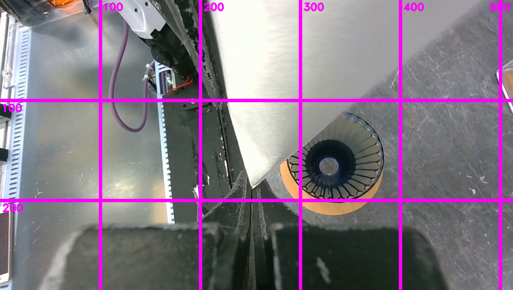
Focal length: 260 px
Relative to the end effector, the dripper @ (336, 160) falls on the right.
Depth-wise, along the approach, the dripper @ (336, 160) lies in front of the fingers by 11.3 centimetres.
